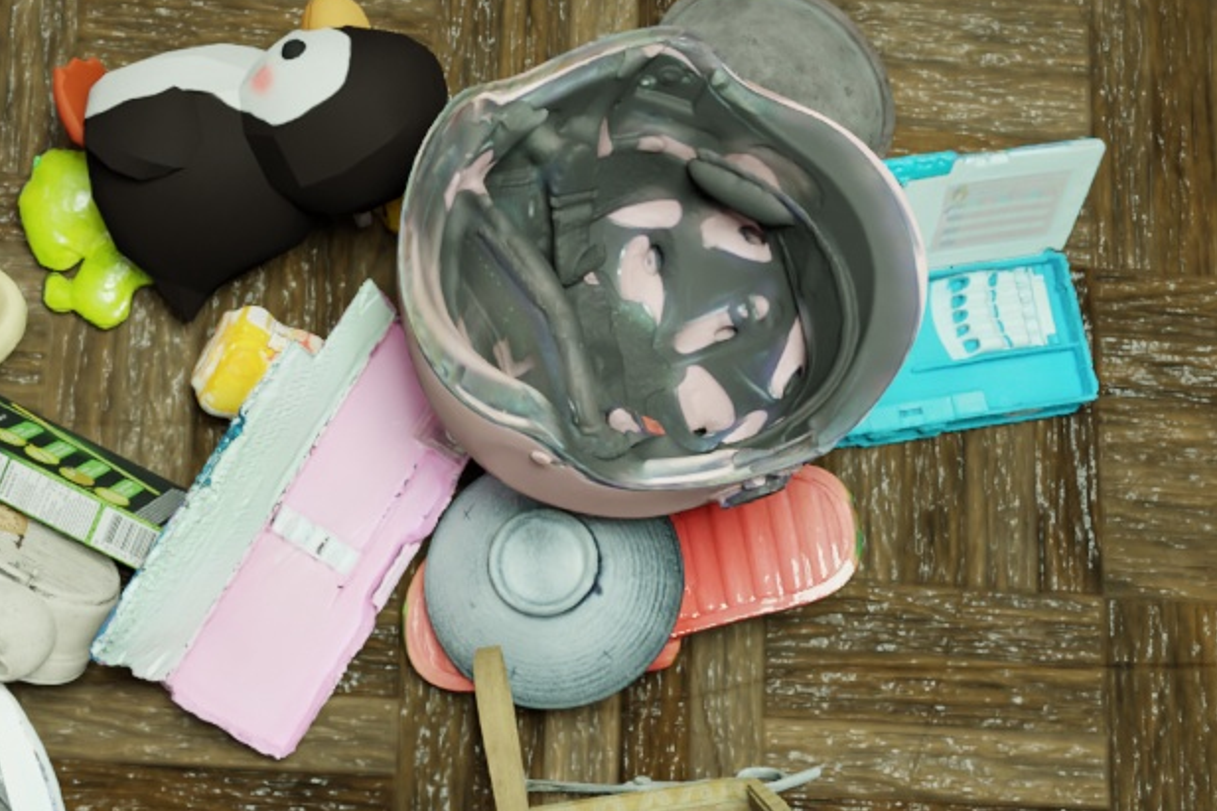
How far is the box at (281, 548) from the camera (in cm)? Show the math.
Edge pixels: (404, 331), (172, 699)
Actual span ≈ 22.0 cm
Span in the image = √((404 − 172)² + (699 − 331)²) = 435 px
Focal length ≈ 1810 px
Depth = focal length × actual span / span in the image = 1810 × 22.0 / 435 = 91.5 cm
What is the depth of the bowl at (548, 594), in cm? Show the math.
Edge pixels: (414, 577), (684, 577)
Actual span ≈ 13.7 cm
Span in the image = 684 − 414 = 270 px
Depth = focal length × actual span / span in the image = 1810 × 13.7 / 270 = 91.8 cm
